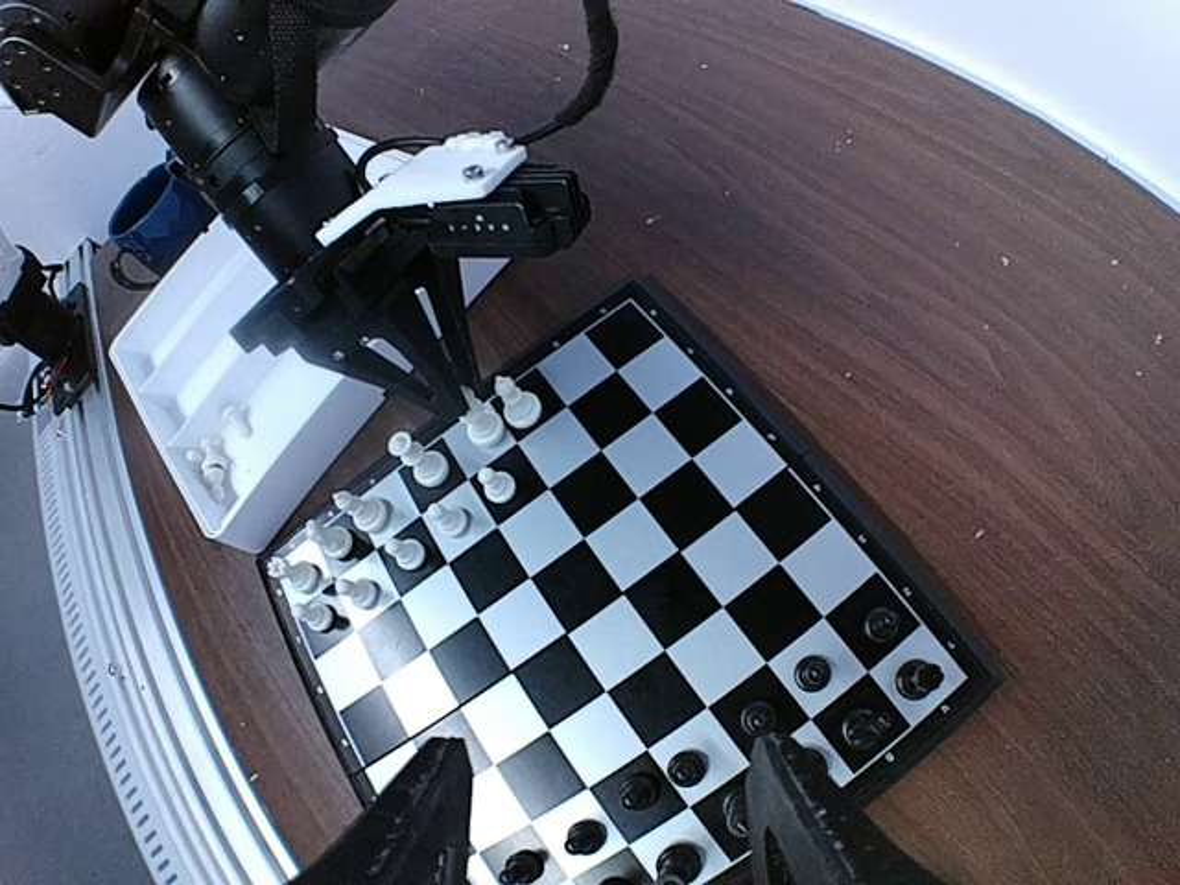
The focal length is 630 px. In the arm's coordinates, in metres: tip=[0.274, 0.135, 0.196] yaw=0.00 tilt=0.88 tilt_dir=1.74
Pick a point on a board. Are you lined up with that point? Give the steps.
Board: at (677, 552)
Where the gripper would land if it went straight down: (692, 739)
Error right in the image ~ -0.003 m
Error up in the image ~ 0.084 m
Image right, in the arm's axes = (cos(yaw), sin(yaw)) = (cos(0.00), sin(0.00)) = (1.000, 0.000)
Image up, in the arm's axes = (-sin(yaw), cos(yaw)) = (0.000, 1.000)
Move = error right * image right + error up * image up = -0.003 * (1.000, 0.000) + 0.084 * (0.000, 1.000) = (-0.003, 0.084) m
Target = tip + move = (0.274, 0.135) + (-0.003, 0.084) = (0.271, 0.219) m
Distance to move = sqrt((-0.003)**2 + 0.084**2) = 0.084 m
Lined up (within 0.02 m)? 0.084 >= 0.02, so no
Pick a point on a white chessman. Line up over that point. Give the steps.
White chessman: at (428, 465)
Where the gripper would land if it went straight down: (692, 739)
Error right in the image ~ -0.127 m
Error up in the image ~ 0.137 m
Image right, in the arm's axes = (cos(yaw), sin(yaw)) = (cos(0.00), sin(0.00)) = (1.000, 0.000)
Image up, in the arm's axes = (-sin(yaw), cos(yaw)) = (0.000, 1.000)
Move = error right * image right + error up * image up = -0.127 * (1.000, 0.000) + 0.137 * (0.000, 1.000) = (-0.127, 0.137) m
Target = tip + move = (0.274, 0.135) + (-0.127, 0.137) = (0.147, 0.272) m
Distance to move = sqrt((-0.127)**2 + 0.137**2) = 0.187 m
Already lined up (within 0.02 m)? 0.187 >= 0.02, so no
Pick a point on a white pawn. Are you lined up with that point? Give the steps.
White pawn: at (522, 404)
Where the gripper would land if it went straight down: (692, 739)
Error right in the image ~ -0.075 m
Error up in the image ~ 0.165 m
Image right, in the arm's axes = (cos(yaw), sin(yaw)) = (cos(0.00), sin(0.00)) = (1.000, 0.000)
Image up, in the arm's axes = (-sin(yaw), cos(yaw)) = (0.000, 1.000)
Move = error right * image right + error up * image up = -0.075 * (1.000, 0.000) + 0.165 * (0.000, 1.000) = (-0.075, 0.165) m
Target = tip + move = (0.274, 0.135) + (-0.075, 0.165) = (0.199, 0.300) m
Distance to move = sqrt((-0.075)**2 + 0.165**2) = 0.181 m
Lined up (within 0.02 m)? 0.181 >= 0.02, so no
